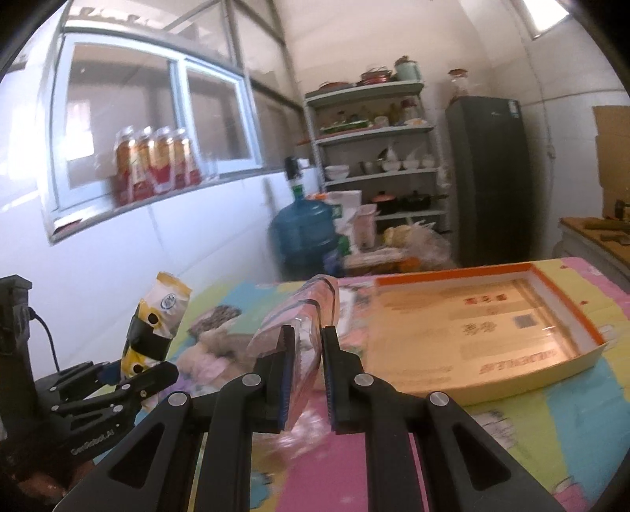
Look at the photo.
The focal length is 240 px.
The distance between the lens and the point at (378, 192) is 200.1 cm.
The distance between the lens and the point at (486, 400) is 15.6 cm.
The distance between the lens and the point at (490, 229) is 144.8 cm.
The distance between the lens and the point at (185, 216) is 56.6 cm.
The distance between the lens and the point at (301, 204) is 100.0 cm.
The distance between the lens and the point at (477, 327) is 25.1 cm.
